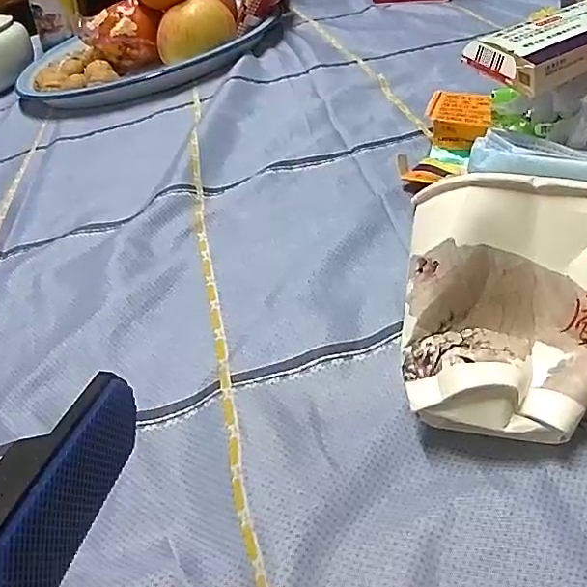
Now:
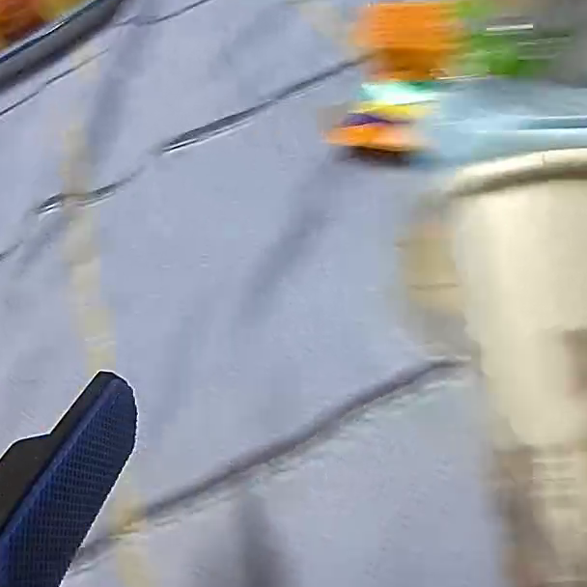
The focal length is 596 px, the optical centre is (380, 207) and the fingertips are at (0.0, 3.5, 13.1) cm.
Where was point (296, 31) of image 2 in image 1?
[378, 106]
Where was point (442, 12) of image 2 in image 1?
[487, 99]
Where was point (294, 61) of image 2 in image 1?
[377, 126]
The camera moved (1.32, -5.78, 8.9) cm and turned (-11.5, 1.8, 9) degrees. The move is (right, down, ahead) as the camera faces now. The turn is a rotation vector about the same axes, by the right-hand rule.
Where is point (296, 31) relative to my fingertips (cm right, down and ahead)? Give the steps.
Match in image 1: (378, 106)
Lens distortion: too large to triangulate
Depth ≈ 33.3 cm
Right of the camera ≈ -4.9 cm
Down from the camera ≈ -10.2 cm
From the fingertips = (right, down, depth) - fingertips = (-4.9, -10.2, 33.3) - (0.0, 3.5, 13.1) = (-4.9, -13.7, 20.2) cm
Would closing now pinch that exact spot? no
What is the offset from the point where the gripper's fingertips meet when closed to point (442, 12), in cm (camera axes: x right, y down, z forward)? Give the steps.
Match in image 1: (487, 99)
Lens distortion: too large to triangulate
Depth ≈ 25.1 cm
Right of the camera ≈ 2.7 cm
Down from the camera ≈ -8.6 cm
From the fingertips = (right, down, depth) - fingertips = (2.7, -8.6, 25.1) - (0.0, 3.5, 13.1) = (2.7, -12.1, 12.0) cm
Would closing now pinch that exact spot? no
